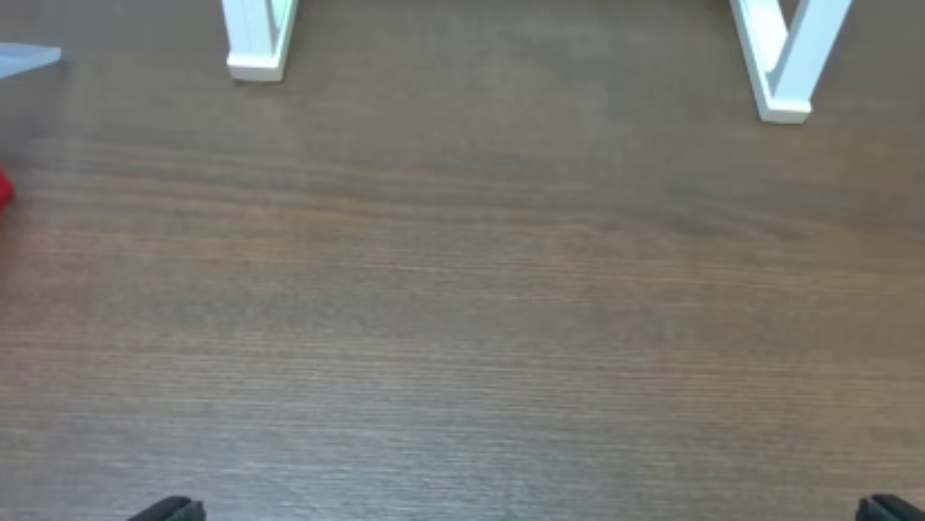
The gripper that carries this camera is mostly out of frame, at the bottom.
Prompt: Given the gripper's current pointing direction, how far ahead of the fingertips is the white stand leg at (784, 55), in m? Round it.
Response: 0.32 m

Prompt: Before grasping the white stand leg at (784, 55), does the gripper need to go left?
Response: no

